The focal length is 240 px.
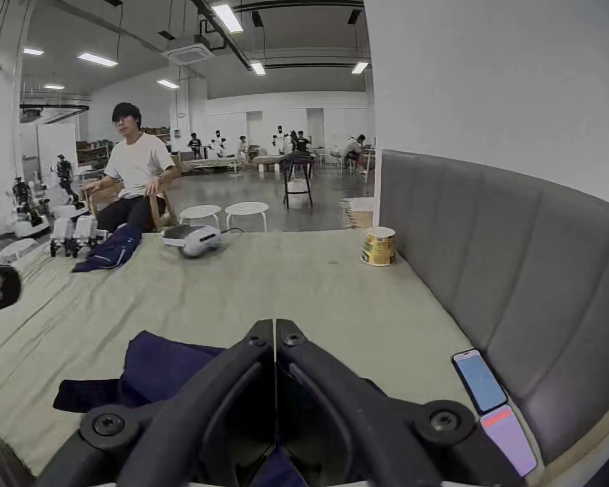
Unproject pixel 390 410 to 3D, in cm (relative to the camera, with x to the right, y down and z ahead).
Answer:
(2.5, 4.6, 5.5)

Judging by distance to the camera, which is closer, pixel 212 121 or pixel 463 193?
pixel 463 193

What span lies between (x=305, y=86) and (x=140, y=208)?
7.12m

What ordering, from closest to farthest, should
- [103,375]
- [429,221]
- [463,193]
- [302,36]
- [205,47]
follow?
[103,375]
[463,193]
[429,221]
[205,47]
[302,36]

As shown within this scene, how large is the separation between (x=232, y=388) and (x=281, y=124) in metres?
7.70

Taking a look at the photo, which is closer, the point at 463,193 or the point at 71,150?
the point at 463,193

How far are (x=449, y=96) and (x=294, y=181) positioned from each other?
9.095 feet

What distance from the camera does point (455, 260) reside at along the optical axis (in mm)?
542

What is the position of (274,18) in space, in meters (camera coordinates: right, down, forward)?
(-0.676, -6.598, 5.027)

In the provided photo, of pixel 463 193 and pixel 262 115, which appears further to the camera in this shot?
pixel 262 115

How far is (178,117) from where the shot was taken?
21.084ft

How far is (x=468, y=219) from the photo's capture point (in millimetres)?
480

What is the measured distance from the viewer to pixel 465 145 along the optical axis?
1.660ft

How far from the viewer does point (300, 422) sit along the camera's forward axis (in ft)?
0.26

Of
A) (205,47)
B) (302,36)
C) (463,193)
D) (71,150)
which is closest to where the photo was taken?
(463,193)

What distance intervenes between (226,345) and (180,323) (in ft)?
0.47

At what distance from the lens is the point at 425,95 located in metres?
0.67

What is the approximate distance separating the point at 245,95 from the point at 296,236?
24.102ft

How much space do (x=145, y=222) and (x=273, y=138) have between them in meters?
6.46

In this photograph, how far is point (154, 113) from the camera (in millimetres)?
6190

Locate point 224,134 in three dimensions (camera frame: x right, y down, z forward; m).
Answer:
(-2.480, -3.416, 6.811)

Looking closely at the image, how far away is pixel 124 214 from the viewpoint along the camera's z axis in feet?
4.28

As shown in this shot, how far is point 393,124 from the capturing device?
1.05 m
